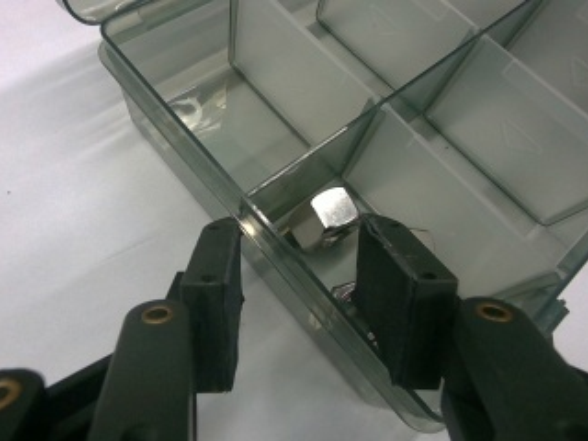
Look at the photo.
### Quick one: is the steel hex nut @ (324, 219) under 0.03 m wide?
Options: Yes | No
Yes

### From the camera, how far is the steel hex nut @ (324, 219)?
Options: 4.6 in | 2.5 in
4.6 in

